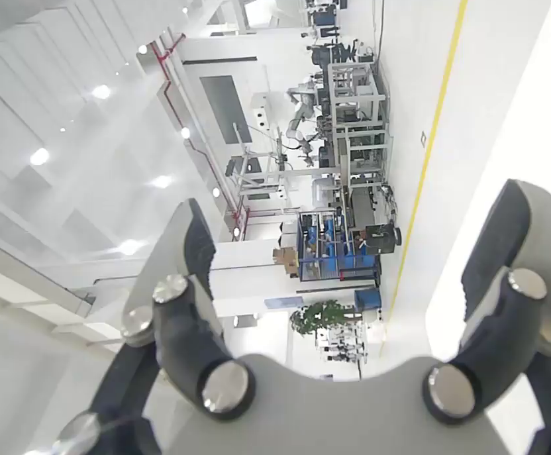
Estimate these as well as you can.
point (392,146) vs point (224,302) farther ... point (224,302)
point (79,253) distance from viewpoint (metres) ... 5.47
direct distance point (392,146)–point (340,335) (metres) ... 4.06
depth of point (210,53) (metres) ... 6.06
range offset point (340,335) behind point (40,44) (metres) ... 2.91
